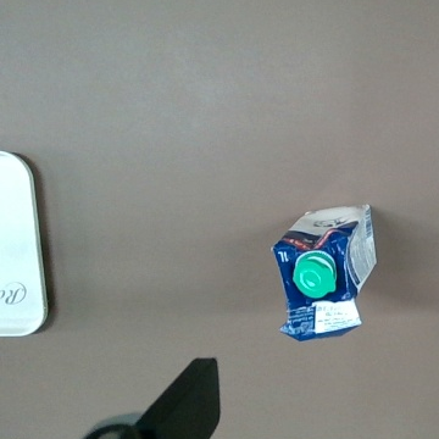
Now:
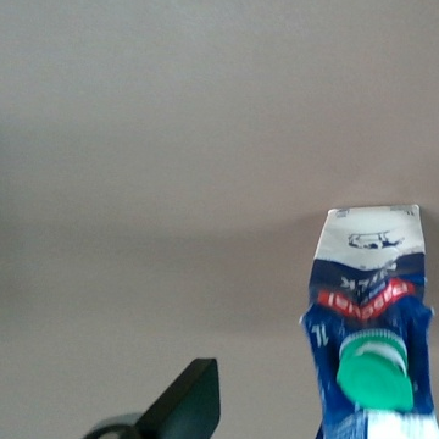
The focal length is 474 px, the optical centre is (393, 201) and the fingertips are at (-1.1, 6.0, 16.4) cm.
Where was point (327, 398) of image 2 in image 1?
[287, 292]
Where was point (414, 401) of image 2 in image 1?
[336, 287]
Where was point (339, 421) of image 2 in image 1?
[297, 307]
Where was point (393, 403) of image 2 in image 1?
[325, 290]
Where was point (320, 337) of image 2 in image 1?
[283, 257]
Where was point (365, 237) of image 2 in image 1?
[325, 222]
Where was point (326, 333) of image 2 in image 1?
[286, 255]
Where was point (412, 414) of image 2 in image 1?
[339, 300]
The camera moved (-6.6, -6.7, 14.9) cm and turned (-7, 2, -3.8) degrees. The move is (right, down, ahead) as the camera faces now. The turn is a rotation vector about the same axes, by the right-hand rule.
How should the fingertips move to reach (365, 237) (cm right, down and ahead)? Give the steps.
Match in image 1: (325, 222)
Lens distortion: small
With the camera's turn undone = (325, 222) rotated by (7, -2, 3.8) degrees = (308, 159)
Disparity in y = 159 - 237 = -78 px
Pixels from centre = 159 - 201 = -42 px
Depth = (focal length * move down - pixels from centre * move ahead) / disparity = (474 * (-6.7) - (-42) * 14.9) / (-78) = (-3175.8 - (-625.8)) / (-78) = -2550 / (-78) = 32.7 cm
Right of the camera = (x - centre x) * depth / focal length = (365 - 393) * 32.7 / 474 = -1.9 cm
Down from the camera = (y - centre y) * depth / focal length = (237 - 201) * 32.7 / 474 = 2.5 cm
Offset = (right, down, depth) - fingertips = (-1.9, 2.5, 32.7) - (-1.1, 6.0, 16.4) = (-0.8, -3.5, 16.3) cm
Would closing now pinch that exact spot? no
